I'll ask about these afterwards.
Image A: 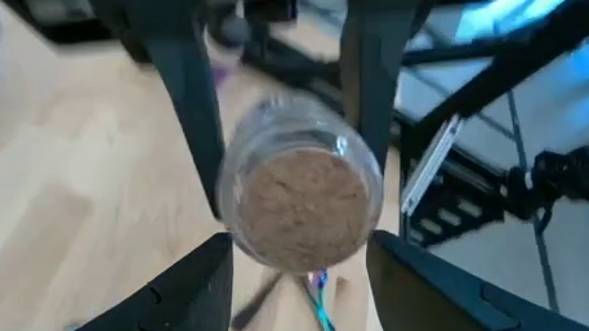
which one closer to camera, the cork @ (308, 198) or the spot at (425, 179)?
The cork @ (308, 198)
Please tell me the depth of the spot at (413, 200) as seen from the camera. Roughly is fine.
620 millimeters
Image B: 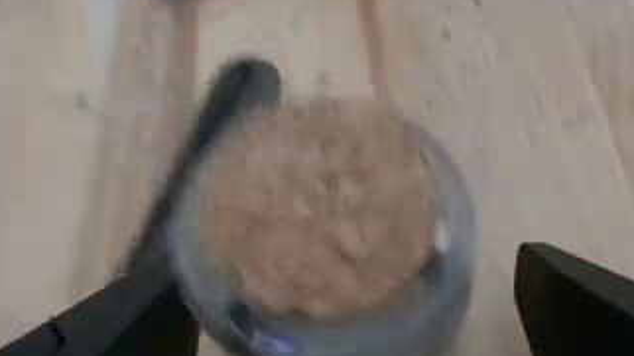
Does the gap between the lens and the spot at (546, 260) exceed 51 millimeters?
Yes
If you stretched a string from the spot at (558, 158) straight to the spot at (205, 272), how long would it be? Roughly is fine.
89 millimeters
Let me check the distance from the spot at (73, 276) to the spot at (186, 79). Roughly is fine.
56 millimeters
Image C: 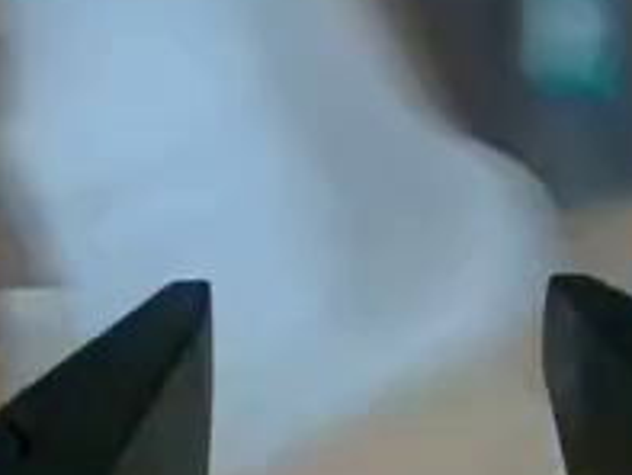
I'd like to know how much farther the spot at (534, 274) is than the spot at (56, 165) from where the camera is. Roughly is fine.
39 millimeters
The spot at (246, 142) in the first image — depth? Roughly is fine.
102 millimeters
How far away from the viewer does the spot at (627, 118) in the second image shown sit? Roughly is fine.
141 millimeters
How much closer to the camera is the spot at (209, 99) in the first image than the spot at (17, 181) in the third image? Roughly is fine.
124 millimeters
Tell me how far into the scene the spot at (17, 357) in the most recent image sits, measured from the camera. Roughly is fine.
244 millimeters
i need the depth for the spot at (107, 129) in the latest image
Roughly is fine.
258 millimeters
